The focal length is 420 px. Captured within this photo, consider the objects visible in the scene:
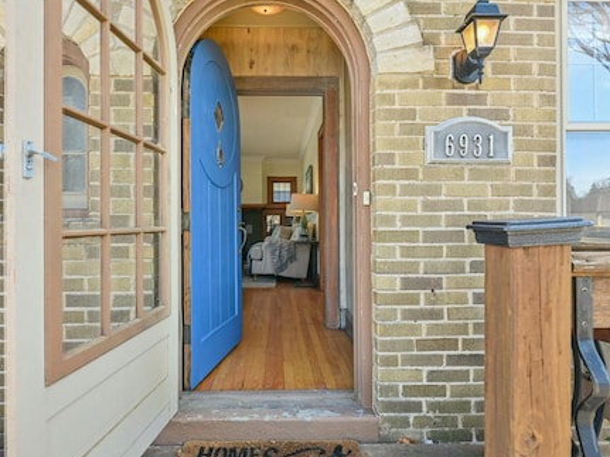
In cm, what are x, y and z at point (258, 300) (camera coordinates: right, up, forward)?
(-54, -82, 490)

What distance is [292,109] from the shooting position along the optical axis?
644cm

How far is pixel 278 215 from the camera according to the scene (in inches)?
413

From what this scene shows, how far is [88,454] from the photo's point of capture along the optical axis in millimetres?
1413

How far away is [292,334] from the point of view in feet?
11.4

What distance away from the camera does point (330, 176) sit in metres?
3.95

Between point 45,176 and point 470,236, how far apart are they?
72.5 inches

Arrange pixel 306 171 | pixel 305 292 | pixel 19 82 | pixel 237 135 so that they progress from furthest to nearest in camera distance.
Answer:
pixel 306 171 → pixel 305 292 → pixel 237 135 → pixel 19 82

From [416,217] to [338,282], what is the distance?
5.91ft

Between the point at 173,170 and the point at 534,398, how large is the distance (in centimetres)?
170

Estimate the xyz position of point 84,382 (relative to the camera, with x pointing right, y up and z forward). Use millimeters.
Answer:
(-713, -494, 1374)

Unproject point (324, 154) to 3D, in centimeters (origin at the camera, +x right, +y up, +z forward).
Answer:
(18, 71, 398)

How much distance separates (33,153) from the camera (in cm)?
112

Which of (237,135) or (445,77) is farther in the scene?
(237,135)

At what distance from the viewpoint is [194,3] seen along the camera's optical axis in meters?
2.11

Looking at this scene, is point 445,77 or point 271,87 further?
point 271,87

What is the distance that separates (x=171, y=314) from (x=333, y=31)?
5.54ft

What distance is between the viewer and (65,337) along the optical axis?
132cm

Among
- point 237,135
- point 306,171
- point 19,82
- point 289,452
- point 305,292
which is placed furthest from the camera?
point 306,171

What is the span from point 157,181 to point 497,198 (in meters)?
1.66

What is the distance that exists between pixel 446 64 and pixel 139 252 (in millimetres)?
1707

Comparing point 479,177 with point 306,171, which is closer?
point 479,177

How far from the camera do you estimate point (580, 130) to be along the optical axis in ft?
7.58
